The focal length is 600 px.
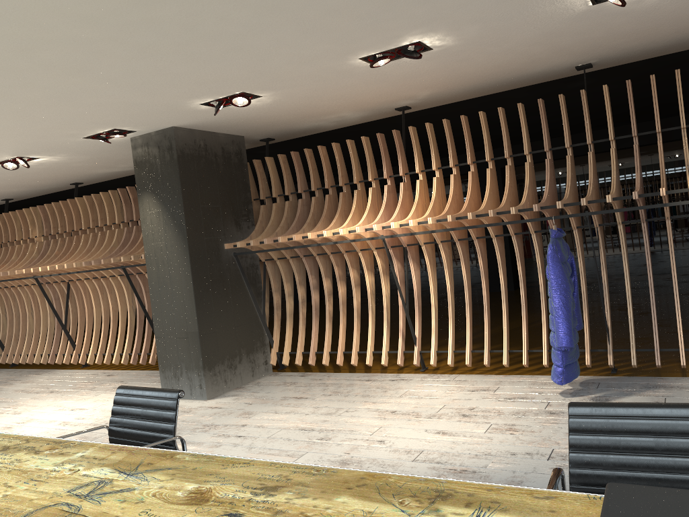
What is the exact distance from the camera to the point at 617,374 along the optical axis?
17.2 feet

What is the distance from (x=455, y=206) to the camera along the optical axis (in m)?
5.86

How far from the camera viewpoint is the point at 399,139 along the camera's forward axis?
20.3 feet

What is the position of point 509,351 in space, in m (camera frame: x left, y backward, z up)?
(-1.57, -5.68, -0.98)

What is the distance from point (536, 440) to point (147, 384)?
4859 mm

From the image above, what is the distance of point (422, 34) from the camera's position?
4.06m

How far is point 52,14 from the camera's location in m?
3.05

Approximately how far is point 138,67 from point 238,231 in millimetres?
2847

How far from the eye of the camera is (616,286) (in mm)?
10985

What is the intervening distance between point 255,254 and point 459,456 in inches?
150

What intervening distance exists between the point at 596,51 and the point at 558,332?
2408 mm

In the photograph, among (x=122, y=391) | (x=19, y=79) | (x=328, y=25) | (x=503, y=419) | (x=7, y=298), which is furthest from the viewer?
(x=7, y=298)

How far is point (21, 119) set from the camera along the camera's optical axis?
16.5 ft

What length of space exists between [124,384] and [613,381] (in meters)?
5.49

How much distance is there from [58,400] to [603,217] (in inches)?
388

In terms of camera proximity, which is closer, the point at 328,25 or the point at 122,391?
the point at 122,391

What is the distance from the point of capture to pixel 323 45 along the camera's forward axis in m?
4.04

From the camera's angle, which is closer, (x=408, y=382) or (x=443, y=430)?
(x=443, y=430)

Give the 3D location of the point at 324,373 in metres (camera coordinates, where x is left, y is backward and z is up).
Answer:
(0.22, -6.61, -1.39)

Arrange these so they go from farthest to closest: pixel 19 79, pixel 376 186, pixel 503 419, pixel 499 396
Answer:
pixel 376 186 > pixel 499 396 > pixel 503 419 > pixel 19 79

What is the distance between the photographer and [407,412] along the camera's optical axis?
4.82m

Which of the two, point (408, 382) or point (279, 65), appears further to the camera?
point (408, 382)

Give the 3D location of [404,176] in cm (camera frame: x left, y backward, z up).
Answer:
(-63, -625, 75)
